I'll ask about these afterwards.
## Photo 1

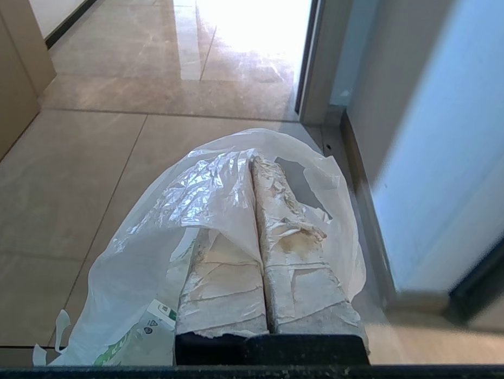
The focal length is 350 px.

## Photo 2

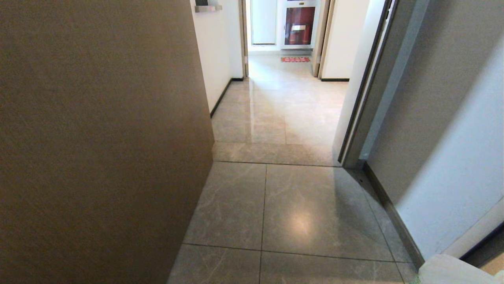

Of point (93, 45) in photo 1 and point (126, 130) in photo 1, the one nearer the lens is point (126, 130) in photo 1.
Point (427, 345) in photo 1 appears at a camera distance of 740 mm.
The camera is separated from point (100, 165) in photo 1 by 1041 mm.
